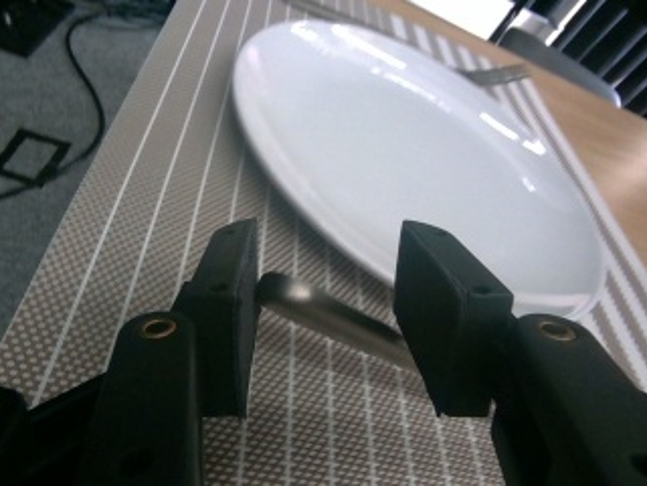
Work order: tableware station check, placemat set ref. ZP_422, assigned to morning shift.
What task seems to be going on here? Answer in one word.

Table-setting

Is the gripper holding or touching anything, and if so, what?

The metal handle of a utensil is between the gripper's jaws, though it's unclear whether they are gripping it.

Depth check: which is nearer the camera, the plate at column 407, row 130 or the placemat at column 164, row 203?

The placemat

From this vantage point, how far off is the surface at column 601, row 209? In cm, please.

30.9 cm

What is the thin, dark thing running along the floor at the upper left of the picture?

It is a black cable lying on the grey carpet.

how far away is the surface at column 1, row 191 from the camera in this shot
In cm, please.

79.4 cm

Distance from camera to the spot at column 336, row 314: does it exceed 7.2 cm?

Yes

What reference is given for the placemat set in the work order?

ZP_422

